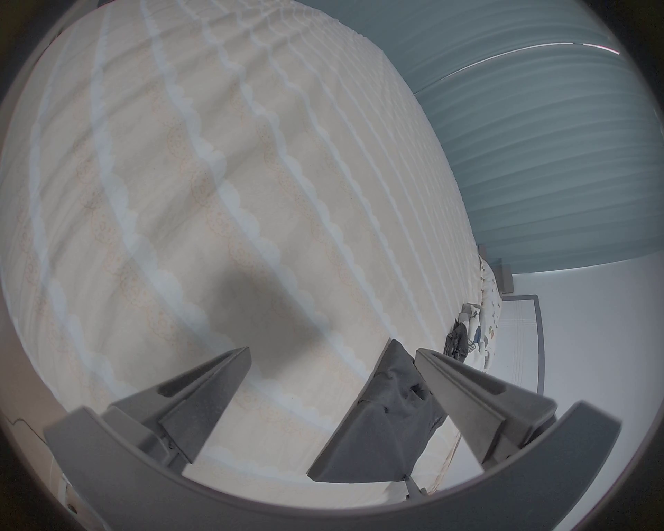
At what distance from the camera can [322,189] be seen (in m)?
0.191

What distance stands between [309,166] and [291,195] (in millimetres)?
48

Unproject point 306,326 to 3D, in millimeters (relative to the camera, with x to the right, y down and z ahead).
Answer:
(-23, 56, 161)

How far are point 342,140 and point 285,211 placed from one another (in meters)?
0.156

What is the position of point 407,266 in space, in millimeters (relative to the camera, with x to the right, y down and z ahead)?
(132, 1, 298)

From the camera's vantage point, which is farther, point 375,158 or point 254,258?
point 375,158

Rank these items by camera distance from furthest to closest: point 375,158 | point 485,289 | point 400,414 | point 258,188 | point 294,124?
1. point 485,289
2. point 375,158
3. point 400,414
4. point 294,124
5. point 258,188

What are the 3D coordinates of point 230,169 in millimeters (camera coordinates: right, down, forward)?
(-84, -80, 127)

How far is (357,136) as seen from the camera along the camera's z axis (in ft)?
0.823

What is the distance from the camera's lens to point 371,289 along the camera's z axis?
22.8 centimetres

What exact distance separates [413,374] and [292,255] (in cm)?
25.7

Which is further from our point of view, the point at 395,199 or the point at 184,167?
the point at 395,199

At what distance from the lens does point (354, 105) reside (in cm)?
26.3

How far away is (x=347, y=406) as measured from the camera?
18.0 centimetres

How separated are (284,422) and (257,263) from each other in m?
0.148

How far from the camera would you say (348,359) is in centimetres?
19.0

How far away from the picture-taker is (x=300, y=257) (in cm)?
16.5

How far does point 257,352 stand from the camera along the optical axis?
128mm

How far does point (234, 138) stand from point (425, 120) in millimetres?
995

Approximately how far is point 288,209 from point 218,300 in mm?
99

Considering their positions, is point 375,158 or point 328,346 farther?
point 375,158

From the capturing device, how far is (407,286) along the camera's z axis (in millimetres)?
293

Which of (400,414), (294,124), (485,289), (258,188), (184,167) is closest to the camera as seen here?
(184,167)
